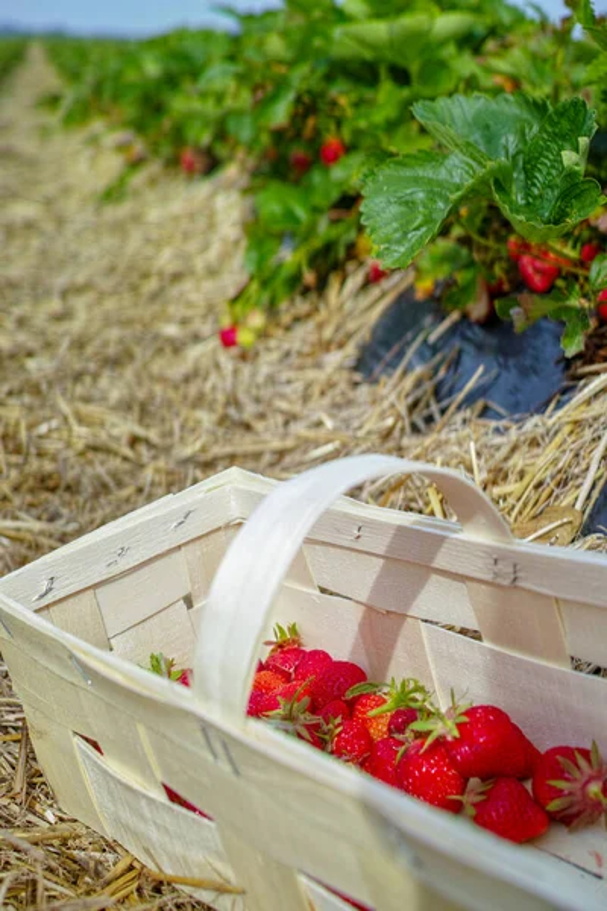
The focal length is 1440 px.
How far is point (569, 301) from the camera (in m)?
0.78
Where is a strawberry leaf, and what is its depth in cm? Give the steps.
Pixel: (486, 170)
Edge pixels: (361, 207), (589, 140)
Size in pixels = √((589 - 361)² + (207 - 140)²) = 238 px
True size ≈ 12.2 cm
Distance from the camera = focal length · true size / size in pixels = 1440 · 12.2 / 238 = 73.8 cm
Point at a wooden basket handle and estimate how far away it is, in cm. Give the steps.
Pixel: (273, 562)
Edge pixels: (194, 656), (431, 465)
Size in pixels = √((431 - 194)² + (656 - 465)²) = 304 px
True size ≈ 10.9 cm
Distance from the camera = focal length · true size / size in pixels = 1440 · 10.9 / 304 = 51.6 cm
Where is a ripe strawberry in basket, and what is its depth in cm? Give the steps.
Pixel: (481, 741)
Edge pixels: (415, 721), (534, 764)
Size in pixels = √((534 - 415)² + (764 - 721)²) = 127 px
True size ≈ 5.3 cm
Distance from the camera = focal length · true size / size in pixels = 1440 · 5.3 / 127 = 60.1 cm
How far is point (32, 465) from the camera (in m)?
0.99
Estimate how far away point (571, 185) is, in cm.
72.4
